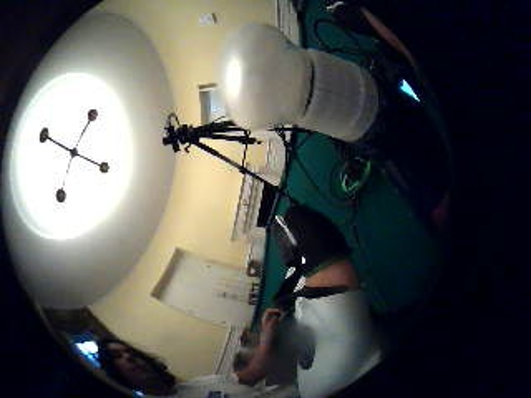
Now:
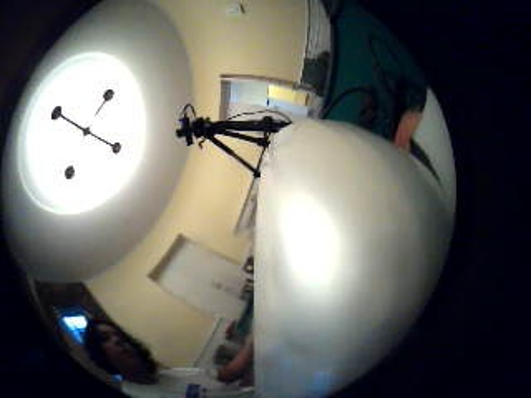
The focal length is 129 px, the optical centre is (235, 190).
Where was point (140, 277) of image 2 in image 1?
[143, 297]
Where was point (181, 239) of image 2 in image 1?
[179, 253]
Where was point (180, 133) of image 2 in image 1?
[166, 141]
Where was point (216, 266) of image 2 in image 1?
[218, 275]
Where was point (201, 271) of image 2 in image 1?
[204, 282]
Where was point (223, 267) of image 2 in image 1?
[225, 275]
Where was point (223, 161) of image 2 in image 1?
[209, 168]
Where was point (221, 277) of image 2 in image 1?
[225, 286]
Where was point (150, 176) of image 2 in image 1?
[140, 193]
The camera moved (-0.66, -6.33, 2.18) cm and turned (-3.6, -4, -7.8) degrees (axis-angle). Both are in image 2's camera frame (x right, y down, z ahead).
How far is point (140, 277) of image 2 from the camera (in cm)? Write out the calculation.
Match in image 1: (143, 297)
Lens distortion: too large to triangulate
Estimated depth: about 212.0 cm
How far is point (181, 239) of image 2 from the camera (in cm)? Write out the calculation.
Match in image 1: (179, 253)
Lens distortion: too large to triangulate
Estimated depth: about 340.6 cm
